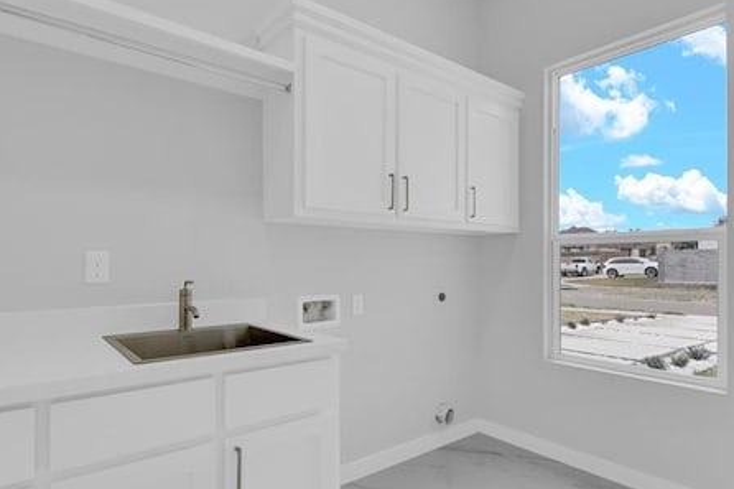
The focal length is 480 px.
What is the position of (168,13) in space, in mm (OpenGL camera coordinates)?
(-832, 963, -1971)

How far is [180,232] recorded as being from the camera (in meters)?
1.95

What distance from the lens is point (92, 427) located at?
118 cm

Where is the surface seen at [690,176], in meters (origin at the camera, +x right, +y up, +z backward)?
(1.63, 0.34, -2.45)

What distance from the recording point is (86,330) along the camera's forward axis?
66.2 inches

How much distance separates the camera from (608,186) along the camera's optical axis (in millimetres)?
2805

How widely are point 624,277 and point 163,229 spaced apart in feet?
7.99

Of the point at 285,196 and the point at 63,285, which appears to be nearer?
the point at 63,285

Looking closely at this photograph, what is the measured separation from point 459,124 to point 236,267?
1462 mm

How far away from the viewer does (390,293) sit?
276 centimetres

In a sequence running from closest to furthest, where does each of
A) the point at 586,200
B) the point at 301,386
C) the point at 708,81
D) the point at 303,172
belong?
the point at 301,386
the point at 303,172
the point at 708,81
the point at 586,200

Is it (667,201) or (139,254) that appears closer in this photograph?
(139,254)

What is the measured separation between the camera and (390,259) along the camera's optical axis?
2.77 metres

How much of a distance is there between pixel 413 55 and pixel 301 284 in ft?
4.14

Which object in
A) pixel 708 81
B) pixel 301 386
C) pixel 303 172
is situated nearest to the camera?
pixel 301 386

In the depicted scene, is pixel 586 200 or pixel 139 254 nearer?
pixel 139 254

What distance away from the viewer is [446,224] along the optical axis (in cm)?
260

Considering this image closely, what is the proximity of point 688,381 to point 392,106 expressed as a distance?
2.02 m

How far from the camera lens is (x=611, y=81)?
281 cm

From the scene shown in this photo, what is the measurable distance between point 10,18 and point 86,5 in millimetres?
357

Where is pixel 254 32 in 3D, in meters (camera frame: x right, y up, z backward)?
(-0.52, 0.97, -2.17)

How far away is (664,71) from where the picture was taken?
259cm

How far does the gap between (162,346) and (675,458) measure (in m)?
2.50
